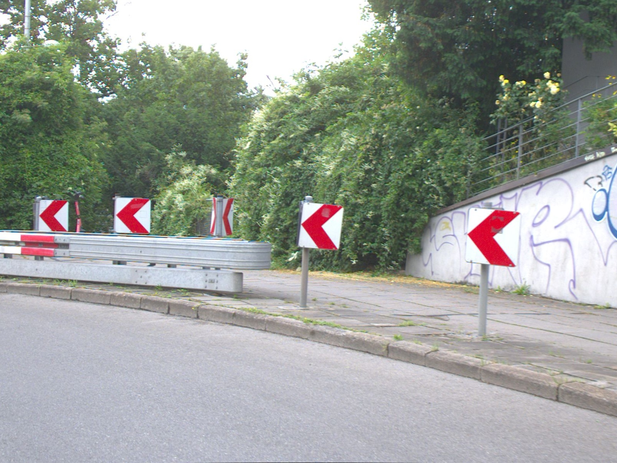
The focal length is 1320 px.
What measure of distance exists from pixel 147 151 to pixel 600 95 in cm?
1890

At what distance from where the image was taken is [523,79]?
21.1 meters

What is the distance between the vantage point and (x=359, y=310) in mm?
15088

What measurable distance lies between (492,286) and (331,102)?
5.86 meters

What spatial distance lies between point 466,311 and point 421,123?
6263 mm

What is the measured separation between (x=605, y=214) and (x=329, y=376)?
6.55 metres

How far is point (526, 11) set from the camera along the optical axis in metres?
19.0

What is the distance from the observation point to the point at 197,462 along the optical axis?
25.6ft

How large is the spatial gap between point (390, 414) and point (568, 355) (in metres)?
2.76

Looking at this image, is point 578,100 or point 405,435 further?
point 578,100

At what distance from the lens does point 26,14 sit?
4313 centimetres

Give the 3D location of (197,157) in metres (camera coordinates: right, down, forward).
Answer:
(-3.10, -2.06, 36.81)

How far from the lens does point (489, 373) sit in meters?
10.3

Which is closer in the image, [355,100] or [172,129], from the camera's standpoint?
[355,100]

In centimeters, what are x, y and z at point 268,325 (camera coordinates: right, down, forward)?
(-42, 99, 1400)

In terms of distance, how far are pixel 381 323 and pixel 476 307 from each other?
8.00 feet

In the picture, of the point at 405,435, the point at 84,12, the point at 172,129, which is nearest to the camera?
the point at 405,435

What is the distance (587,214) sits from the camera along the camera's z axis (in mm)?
16732

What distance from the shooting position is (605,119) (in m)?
16.7

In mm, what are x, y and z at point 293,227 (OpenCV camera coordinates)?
(-265, -69, 22753)

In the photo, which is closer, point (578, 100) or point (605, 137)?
point (605, 137)

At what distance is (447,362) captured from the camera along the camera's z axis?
38.2 ft

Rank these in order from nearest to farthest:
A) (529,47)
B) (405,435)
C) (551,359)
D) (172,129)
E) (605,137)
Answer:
(405,435)
(551,359)
(605,137)
(529,47)
(172,129)
